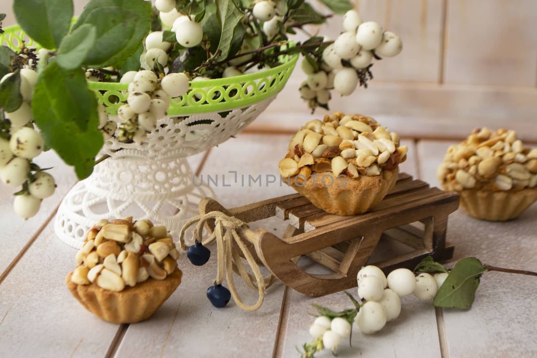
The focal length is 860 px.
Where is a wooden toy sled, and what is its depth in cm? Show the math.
Position in the image: (345, 233)
Edge pixels: (210, 229), (446, 225)
Apparent size = sqrt((446 - 210)^2 + (229 - 225)^2) = 236 px
True size: about 14.0 cm
Distance from the camera = focal length * true size / apparent size = 860 * 14.0 / 236 = 51.0 cm
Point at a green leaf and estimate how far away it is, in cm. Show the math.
Position in the image: (68, 116)
Edge pixels: (51, 64), (86, 176)
Apparent size = sqrt((86 - 51)^2 + (176 - 64)^2) = 117 px
True size: about 5.7 cm
Distance from the camera = focal length * true size / apparent size = 860 * 5.7 / 117 = 41.9 cm
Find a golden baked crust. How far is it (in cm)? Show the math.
Position in the image: (126, 298)
Edge pixels: (73, 296), (173, 292)
Apparent size = sqrt((173 - 73)^2 + (296 - 292)^2) = 100 px
True size: about 5.3 cm
Distance from the camera = focal length * true size / apparent size = 860 * 5.3 / 100 = 45.6 cm
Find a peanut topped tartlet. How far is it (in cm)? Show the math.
Position in the image: (343, 163)
Edge pixels: (279, 165), (404, 160)
Apparent size = sqrt((404 - 279)^2 + (165 - 160)^2) = 125 px
True size: about 7.3 cm
Distance from the camera = focal length * true size / apparent size = 860 * 7.3 / 125 = 50.2 cm
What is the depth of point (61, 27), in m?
0.42
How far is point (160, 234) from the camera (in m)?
0.48
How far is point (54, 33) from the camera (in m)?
0.42
